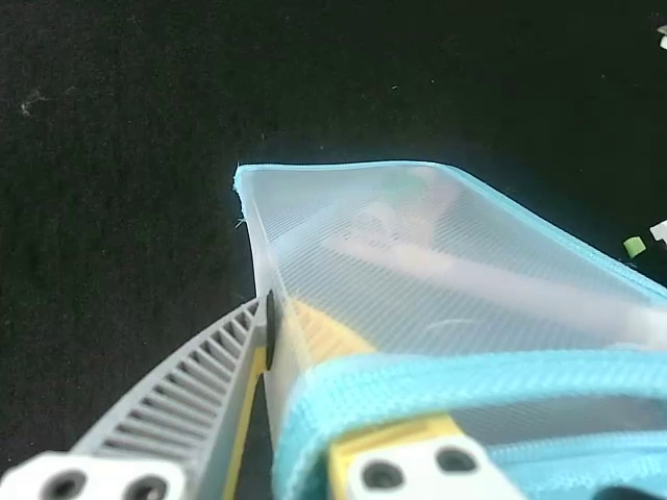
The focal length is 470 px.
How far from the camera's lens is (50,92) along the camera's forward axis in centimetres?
32.8

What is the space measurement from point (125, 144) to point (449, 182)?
0.216m

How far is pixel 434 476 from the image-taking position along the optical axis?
0.069m

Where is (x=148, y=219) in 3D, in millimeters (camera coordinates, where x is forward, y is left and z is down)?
(308, 112, -16)

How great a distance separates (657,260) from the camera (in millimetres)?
292

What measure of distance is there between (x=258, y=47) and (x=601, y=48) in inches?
9.29

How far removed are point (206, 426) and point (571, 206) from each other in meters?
0.283

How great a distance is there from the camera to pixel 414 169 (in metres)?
0.308

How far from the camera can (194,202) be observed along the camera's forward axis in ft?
1.015

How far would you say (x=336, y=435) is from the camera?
0.262 ft

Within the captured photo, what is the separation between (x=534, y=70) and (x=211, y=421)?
32.2 cm

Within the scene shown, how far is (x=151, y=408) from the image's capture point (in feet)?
0.299

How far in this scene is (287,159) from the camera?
1.028 feet

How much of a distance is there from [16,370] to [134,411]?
0.834 ft

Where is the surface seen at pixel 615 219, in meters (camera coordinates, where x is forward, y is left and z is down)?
(0.299, -0.184, -0.015)

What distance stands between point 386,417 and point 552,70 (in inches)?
12.47

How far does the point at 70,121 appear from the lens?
323mm

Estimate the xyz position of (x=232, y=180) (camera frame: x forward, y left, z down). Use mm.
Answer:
(312, 59, -41)
